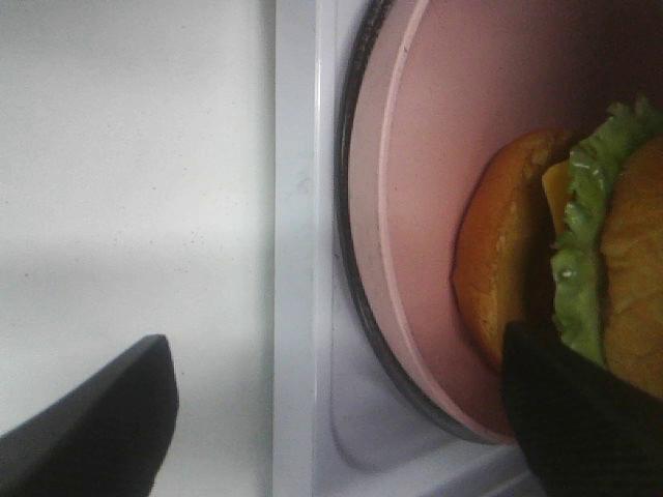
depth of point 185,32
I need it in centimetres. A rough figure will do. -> 18 cm
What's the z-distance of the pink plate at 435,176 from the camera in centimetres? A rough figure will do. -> 20 cm
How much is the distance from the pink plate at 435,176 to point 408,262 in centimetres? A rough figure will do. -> 3 cm
